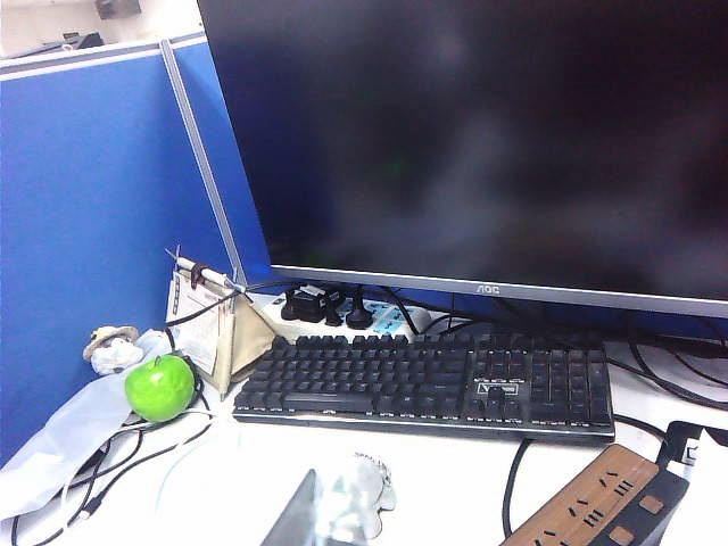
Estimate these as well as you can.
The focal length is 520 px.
**What would it take, sideways and vertically, for the arm to point at the brown power strip?**
204 millimeters to the right, 292 millimeters down

**Measured only along the gripper's pointing direction, how far away from the fingertips is the brown power strip?**
198 millimeters

**Could you work out how far sideways the hand has to go to line up with the monitor?**
131 millimeters to the right

**Is the monitor still farther away than 300 millimeters along the line the tool tip is pointing?**
yes

